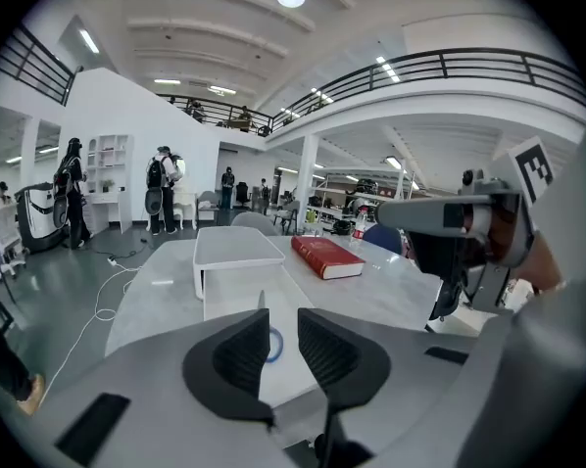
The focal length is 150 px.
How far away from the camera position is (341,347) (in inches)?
2.37

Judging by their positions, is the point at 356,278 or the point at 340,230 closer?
the point at 356,278

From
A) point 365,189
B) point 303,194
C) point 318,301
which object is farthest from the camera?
point 303,194

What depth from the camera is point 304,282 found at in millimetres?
405

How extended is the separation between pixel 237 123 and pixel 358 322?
17.946 ft

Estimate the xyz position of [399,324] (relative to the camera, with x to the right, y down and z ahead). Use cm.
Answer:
(24.6, 20.5, 26.9)

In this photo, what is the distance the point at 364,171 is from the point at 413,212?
2.761 metres

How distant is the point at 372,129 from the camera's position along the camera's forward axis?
2432mm

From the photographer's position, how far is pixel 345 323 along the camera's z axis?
72 mm

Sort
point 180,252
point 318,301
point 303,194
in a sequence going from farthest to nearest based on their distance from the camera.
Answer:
point 303,194, point 180,252, point 318,301

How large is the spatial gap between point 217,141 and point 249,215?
2.978 metres

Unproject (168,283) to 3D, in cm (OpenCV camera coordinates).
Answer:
(-29.3, 11.6, 27.3)

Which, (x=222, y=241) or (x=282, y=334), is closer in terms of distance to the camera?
(x=282, y=334)

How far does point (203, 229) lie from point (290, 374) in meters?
0.457

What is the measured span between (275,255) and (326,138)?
4.117 metres

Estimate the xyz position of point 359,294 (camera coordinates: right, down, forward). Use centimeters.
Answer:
(18.4, 16.5, 37.7)

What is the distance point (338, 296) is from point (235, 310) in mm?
254

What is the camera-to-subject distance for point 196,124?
233.3cm

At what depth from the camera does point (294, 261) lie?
0.519 meters

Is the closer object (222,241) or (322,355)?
(322,355)

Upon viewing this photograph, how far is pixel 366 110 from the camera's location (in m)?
1.897

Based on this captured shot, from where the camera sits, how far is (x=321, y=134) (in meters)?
2.882

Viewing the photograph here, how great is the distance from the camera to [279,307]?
27.8 cm
